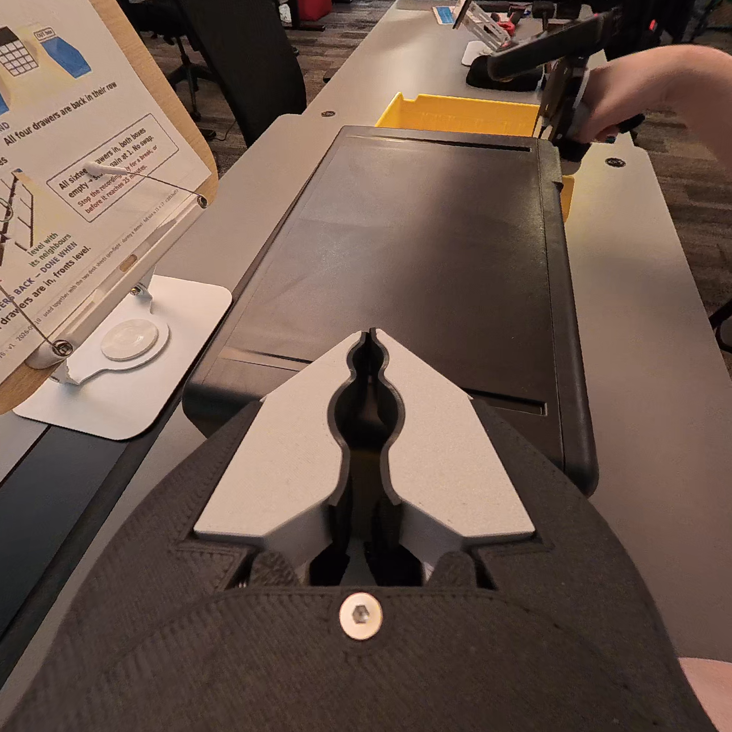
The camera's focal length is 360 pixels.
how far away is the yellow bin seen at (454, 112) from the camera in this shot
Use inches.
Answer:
23.7 in.
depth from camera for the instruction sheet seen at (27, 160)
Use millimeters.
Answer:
253 mm.
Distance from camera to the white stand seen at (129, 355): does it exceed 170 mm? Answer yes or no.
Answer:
Yes.
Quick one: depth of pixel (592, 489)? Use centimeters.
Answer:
12.5 cm.
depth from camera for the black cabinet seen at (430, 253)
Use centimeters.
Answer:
19.1 cm.
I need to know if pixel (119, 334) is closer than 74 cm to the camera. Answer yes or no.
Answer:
Yes.
